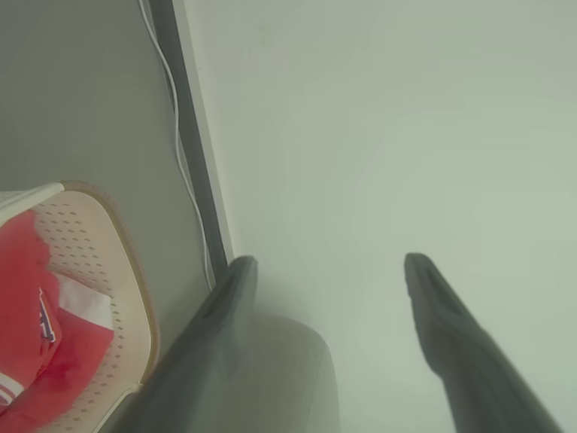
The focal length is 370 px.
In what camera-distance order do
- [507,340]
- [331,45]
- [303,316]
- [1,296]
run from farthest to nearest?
[303,316], [507,340], [331,45], [1,296]

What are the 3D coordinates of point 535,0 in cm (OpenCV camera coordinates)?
(38.7, -34.4, 53.7)

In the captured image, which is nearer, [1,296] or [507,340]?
[1,296]

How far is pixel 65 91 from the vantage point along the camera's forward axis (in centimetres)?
57.6

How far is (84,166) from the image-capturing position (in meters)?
0.613

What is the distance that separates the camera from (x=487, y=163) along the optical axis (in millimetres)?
666

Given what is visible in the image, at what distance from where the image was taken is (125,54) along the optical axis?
2.254 feet

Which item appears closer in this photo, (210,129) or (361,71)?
(361,71)

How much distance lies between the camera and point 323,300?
3.126ft

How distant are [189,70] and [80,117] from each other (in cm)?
25.3

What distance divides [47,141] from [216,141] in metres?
0.348

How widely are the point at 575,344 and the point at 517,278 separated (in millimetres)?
235

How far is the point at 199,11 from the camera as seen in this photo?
0.730 metres

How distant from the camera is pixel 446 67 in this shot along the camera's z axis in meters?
0.624

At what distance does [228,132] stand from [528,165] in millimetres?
611

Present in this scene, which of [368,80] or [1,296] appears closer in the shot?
[1,296]

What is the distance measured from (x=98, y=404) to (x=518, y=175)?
0.775 metres

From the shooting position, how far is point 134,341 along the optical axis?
532 millimetres

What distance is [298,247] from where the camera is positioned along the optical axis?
0.902 meters

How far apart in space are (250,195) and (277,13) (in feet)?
1.243

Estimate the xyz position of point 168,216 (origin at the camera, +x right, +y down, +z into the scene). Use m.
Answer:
(-0.249, 0.000, 0.820)

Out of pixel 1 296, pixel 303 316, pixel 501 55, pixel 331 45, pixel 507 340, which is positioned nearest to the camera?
pixel 1 296

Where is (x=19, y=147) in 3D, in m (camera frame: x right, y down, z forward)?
(-0.342, -0.087, 0.513)
